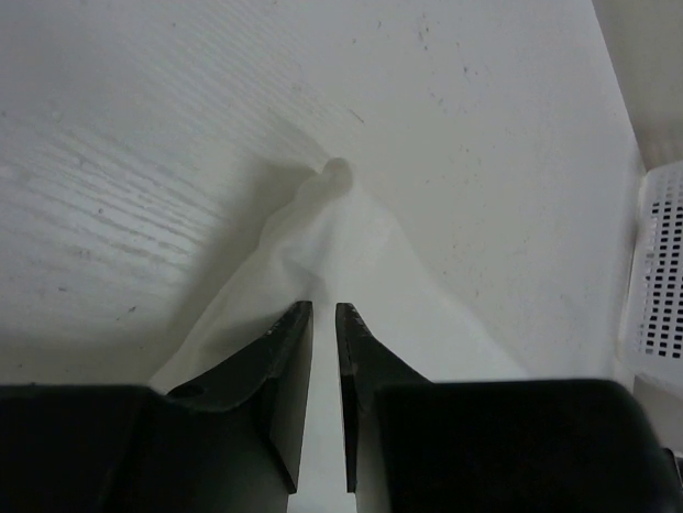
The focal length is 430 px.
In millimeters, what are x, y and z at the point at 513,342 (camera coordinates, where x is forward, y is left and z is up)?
(306, -123, -62)

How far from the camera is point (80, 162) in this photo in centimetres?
10.6

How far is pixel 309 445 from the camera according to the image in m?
0.165

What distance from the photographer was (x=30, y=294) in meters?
0.100

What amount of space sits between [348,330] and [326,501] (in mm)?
105

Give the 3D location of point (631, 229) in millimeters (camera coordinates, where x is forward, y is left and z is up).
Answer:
(573, -388, 36)

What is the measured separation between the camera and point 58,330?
4.11 inches

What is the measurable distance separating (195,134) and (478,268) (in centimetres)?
19.1

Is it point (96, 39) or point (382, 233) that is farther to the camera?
point (382, 233)

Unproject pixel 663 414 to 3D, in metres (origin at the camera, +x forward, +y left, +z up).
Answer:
(0.665, -0.503, -0.246)

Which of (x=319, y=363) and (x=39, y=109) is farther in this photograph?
(x=319, y=363)

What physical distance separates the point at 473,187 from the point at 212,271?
171 millimetres

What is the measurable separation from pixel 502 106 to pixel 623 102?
328 mm

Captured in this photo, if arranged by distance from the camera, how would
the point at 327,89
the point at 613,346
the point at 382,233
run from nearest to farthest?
the point at 327,89, the point at 382,233, the point at 613,346

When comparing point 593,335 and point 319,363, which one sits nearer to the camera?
point 319,363

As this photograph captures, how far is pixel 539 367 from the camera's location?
349mm

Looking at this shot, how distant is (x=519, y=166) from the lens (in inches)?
11.66

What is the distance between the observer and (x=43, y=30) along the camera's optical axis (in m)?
0.099

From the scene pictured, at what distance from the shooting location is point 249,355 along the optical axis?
9.4cm

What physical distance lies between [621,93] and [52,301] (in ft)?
1.996

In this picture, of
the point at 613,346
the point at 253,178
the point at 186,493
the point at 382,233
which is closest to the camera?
the point at 186,493

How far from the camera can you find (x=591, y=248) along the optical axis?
43.5cm

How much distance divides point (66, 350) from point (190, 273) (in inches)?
1.49
